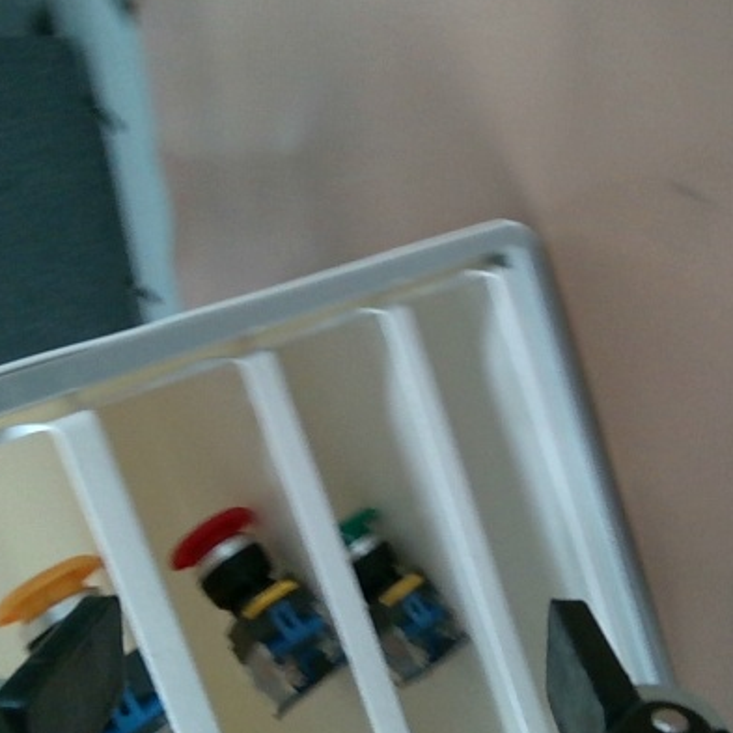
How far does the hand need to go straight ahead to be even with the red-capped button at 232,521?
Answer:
13.2 centimetres
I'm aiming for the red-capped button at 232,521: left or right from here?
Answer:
left
